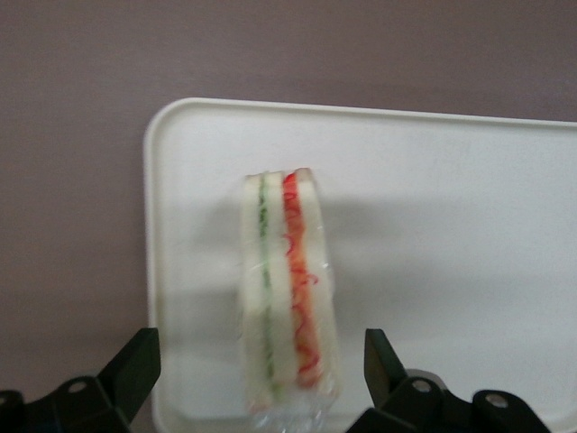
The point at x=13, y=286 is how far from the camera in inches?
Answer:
Estimated at 9.9 inches.
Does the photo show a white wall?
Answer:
nope
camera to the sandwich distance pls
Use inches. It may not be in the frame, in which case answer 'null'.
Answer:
Looks like 7.3 inches.
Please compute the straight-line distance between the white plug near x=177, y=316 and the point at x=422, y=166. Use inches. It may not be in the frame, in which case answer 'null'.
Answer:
null
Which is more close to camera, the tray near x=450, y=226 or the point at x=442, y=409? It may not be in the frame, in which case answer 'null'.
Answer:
The point at x=442, y=409 is closer to the camera.
